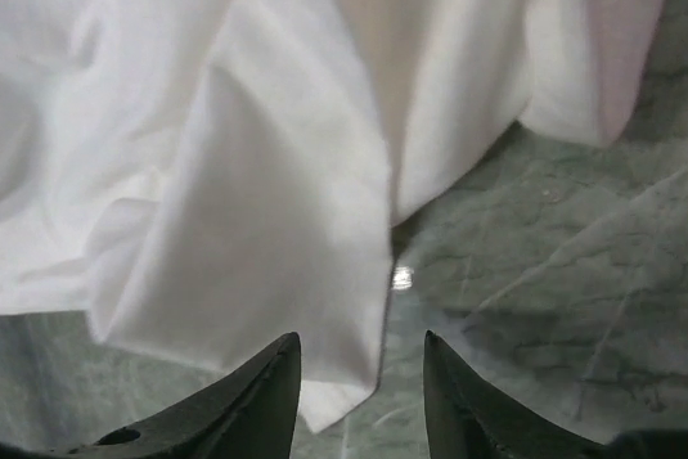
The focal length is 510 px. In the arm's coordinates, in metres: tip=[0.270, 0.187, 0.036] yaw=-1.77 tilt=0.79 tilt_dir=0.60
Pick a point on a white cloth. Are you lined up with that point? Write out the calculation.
White cloth: pixel (192, 158)
Spot straight below the gripper: (405, 320)
Offset right in the image ≈ -0.044 m
Offset up in the image ≈ 0.053 m
Image right, in the arm's axes = (cos(yaw), sin(yaw)) = (cos(-1.77), sin(-1.77)) = (-0.198, -0.980)
Image up, in the arm's axes = (-sin(yaw), cos(yaw)) = (0.980, -0.198)
Move = offset right × image right + offset up × image up = -0.044 × (-0.198, -0.980) + 0.053 × (0.980, -0.198) = (0.061, 0.033) m
Goal = tip + move = (0.270, 0.187) + (0.061, 0.033) = (0.331, 0.220) m
Distance to move = √(0.061² + 0.033²) = 0.069 m
Lined up (within 0.02 m)? 0.069 ≥ 0.02, so no
